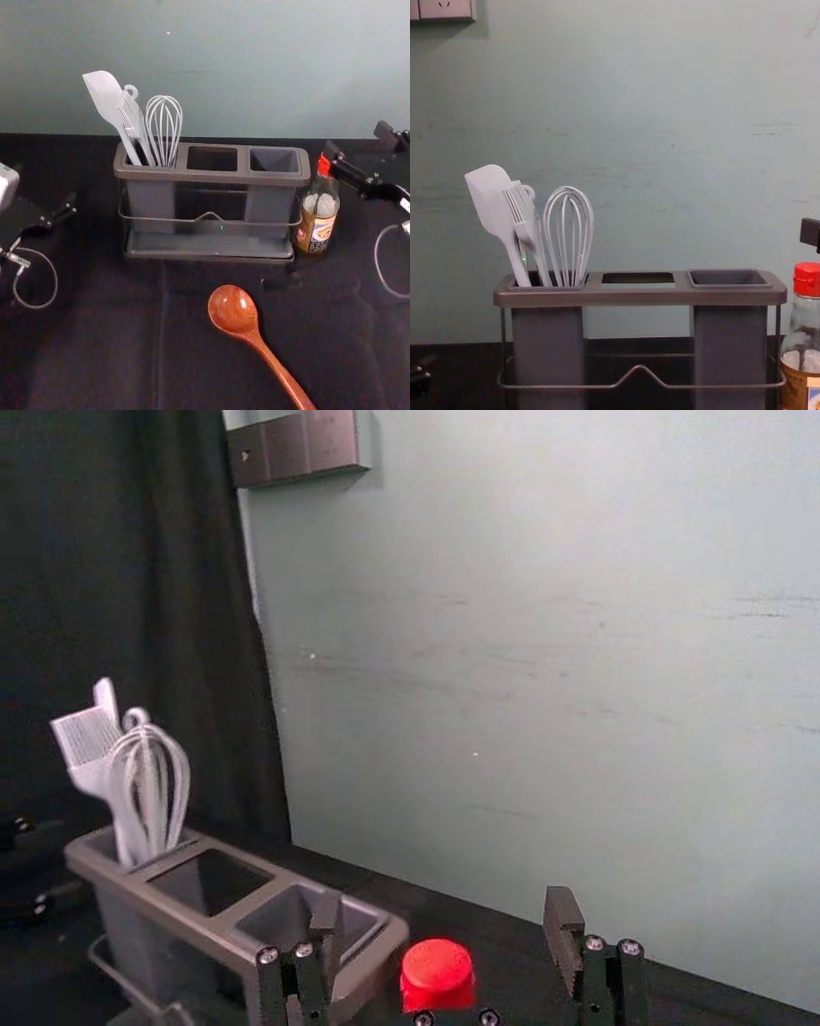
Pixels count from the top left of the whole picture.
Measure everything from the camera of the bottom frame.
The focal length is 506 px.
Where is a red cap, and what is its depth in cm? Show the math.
Position in the image: (436, 974)
Edge pixels: (402, 976), (473, 973)
Span in pixels = √((473 - 402)² + (976 - 973)²) = 71 px
True span ≈ 2.8 cm
Depth = focal length × true span / span in pixels = 506 × 2.8 / 71 = 20.0 cm
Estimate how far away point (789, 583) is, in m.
0.548
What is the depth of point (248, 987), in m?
0.250
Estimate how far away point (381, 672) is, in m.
0.854
